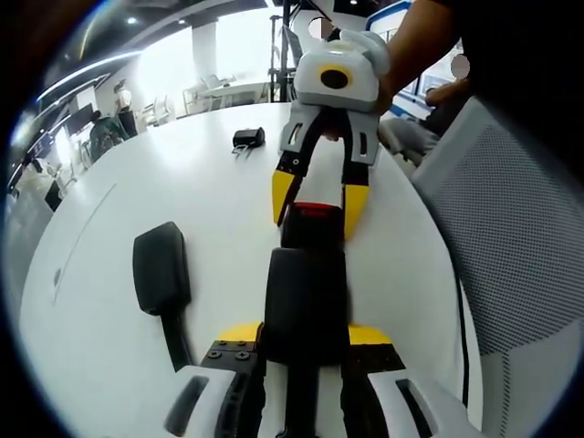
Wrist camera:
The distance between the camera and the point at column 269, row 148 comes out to 29 centimeters.
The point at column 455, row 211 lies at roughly 18 centimeters from the camera.
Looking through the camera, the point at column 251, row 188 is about 22 centimeters away.
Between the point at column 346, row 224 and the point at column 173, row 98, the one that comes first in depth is the point at column 346, row 224.
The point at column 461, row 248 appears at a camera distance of 17 centimeters.
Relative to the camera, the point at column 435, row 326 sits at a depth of 12 centimeters.
